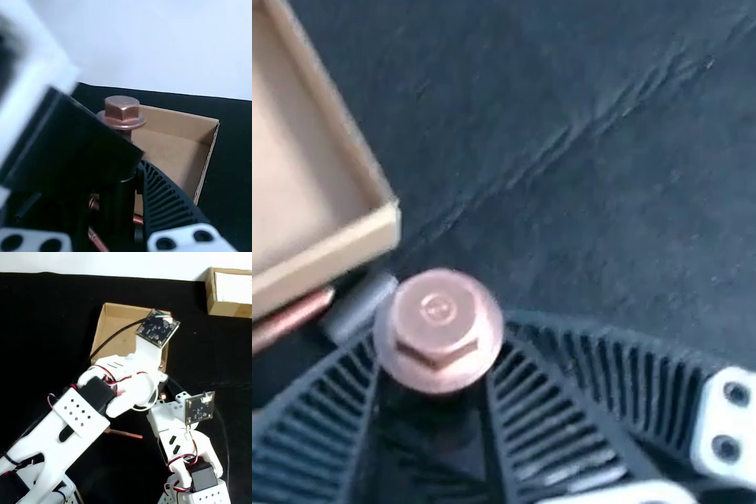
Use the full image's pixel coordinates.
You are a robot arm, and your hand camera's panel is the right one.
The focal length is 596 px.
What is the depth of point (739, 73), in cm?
32.5
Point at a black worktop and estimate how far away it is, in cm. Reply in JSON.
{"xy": [668, 130], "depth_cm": 30.8}
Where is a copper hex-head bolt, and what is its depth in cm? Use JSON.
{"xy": [438, 324], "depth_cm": 10.1}
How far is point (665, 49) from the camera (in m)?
0.32
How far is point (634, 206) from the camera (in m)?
0.29
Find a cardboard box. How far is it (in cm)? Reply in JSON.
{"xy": [259, 291], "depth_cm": 22.0}
